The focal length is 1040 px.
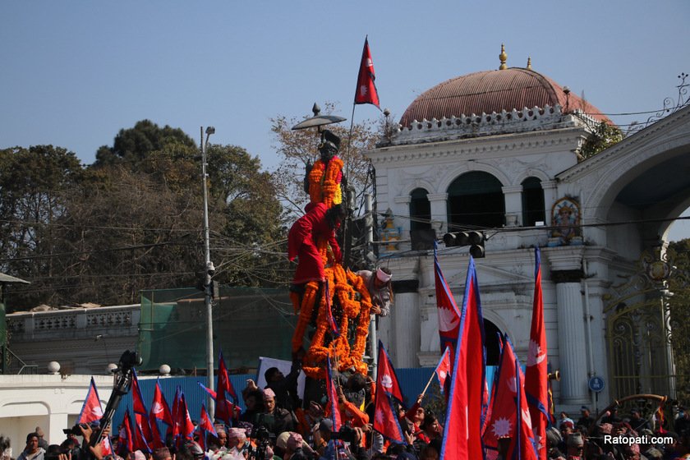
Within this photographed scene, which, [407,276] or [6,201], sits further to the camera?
[6,201]

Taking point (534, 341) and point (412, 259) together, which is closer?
point (534, 341)

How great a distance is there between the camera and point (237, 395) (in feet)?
84.6

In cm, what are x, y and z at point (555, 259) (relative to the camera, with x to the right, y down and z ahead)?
(615, 88, 3034)

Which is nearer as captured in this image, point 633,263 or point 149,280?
point 633,263

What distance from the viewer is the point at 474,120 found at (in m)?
31.6

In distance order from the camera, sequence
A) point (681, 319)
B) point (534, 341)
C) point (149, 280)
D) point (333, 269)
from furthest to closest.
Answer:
1. point (149, 280)
2. point (681, 319)
3. point (333, 269)
4. point (534, 341)

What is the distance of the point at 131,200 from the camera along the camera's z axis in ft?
139

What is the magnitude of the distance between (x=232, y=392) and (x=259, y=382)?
2.94ft

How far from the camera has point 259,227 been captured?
142ft

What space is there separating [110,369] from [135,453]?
7.74 meters

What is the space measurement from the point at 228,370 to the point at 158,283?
1264 cm

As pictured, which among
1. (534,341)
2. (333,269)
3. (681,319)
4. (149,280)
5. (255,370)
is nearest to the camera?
(534,341)

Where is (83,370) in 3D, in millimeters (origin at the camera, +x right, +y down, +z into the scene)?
(-8486, 4543, 33719)

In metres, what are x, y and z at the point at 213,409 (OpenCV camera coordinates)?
(-3.17, 4.32, 25.02)

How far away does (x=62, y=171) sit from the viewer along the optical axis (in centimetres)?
4694

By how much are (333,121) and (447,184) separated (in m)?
15.2

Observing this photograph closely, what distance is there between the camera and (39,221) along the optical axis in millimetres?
44094

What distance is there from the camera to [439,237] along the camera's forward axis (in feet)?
104

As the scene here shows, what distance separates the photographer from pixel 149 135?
62.6 meters

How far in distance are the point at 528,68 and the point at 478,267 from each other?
24.4ft

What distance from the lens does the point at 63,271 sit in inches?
1657

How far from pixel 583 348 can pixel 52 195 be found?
83.8 feet
